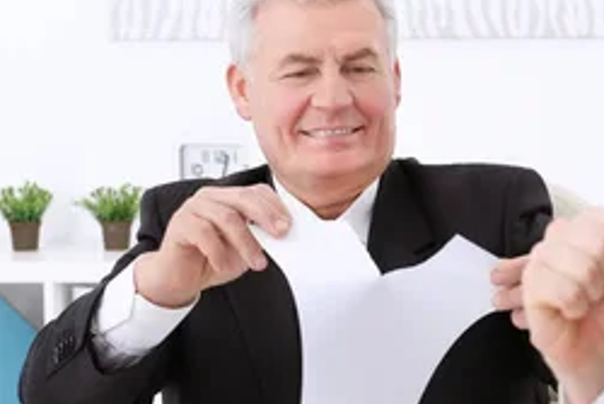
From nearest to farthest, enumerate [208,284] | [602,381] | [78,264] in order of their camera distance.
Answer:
[602,381], [208,284], [78,264]

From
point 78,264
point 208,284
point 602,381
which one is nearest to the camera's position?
point 602,381

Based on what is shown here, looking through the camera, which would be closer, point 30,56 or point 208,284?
point 208,284

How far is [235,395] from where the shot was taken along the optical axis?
2288 mm

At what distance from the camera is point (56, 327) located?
2.33 metres

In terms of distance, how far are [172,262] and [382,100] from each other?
45 cm

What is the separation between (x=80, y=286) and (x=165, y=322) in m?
1.41

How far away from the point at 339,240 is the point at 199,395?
299 mm

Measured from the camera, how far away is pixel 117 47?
152 inches

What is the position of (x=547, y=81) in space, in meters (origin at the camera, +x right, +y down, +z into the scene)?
(0.54, -0.27, 3.70)

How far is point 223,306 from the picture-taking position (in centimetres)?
231

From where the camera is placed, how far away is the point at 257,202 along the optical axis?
2124 mm

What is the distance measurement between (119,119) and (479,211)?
160 cm

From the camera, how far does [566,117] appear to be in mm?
3691

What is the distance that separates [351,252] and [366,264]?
1.0 inches

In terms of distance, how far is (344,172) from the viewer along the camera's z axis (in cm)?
238

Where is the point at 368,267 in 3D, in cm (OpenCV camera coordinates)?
(9, 9, 221)

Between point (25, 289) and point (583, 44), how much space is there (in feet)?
4.37

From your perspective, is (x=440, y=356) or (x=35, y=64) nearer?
(x=440, y=356)

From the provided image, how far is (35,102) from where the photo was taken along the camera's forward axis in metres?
3.90

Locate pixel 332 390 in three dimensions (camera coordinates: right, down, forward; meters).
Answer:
(0.04, 0.24, 2.17)

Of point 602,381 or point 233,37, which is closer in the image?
point 602,381

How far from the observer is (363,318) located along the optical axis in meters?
2.20
